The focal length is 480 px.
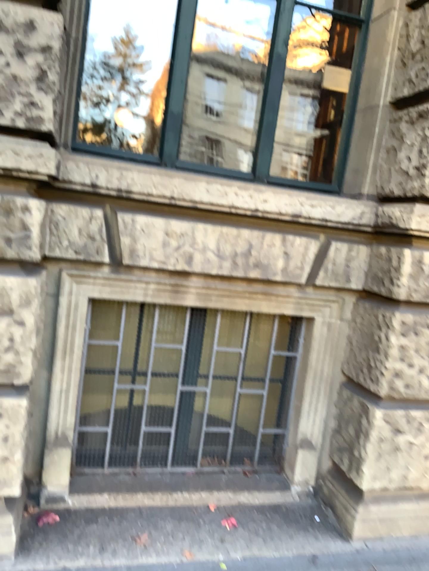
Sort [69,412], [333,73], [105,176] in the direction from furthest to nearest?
[333,73], [69,412], [105,176]

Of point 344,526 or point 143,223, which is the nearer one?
point 143,223

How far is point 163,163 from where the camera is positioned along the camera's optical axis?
8.42ft

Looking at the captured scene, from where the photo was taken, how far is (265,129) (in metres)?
2.73

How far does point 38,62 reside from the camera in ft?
5.96

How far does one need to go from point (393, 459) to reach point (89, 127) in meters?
2.36

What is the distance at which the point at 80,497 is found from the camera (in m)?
2.46

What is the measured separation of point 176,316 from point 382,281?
1.11 metres

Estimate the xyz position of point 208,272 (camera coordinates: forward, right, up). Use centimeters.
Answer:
(244, -3, 4)

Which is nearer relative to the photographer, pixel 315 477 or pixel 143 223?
pixel 143 223

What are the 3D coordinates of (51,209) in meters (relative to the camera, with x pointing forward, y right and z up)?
(2.19, -0.74, 0.32)

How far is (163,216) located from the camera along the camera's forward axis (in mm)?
2338

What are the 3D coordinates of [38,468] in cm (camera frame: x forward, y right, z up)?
(242, -89, -96)

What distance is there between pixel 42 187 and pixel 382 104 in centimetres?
182

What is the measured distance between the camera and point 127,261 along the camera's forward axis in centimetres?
232

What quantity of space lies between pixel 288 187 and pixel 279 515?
5.85ft

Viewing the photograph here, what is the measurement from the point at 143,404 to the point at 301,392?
0.91 meters

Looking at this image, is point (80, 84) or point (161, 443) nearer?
point (80, 84)

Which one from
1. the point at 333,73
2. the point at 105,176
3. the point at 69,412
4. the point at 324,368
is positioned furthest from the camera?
the point at 333,73

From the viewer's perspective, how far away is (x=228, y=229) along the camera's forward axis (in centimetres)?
242

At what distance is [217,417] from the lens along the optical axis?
280cm

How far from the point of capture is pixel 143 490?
259 centimetres

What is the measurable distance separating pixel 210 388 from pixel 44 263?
117 centimetres
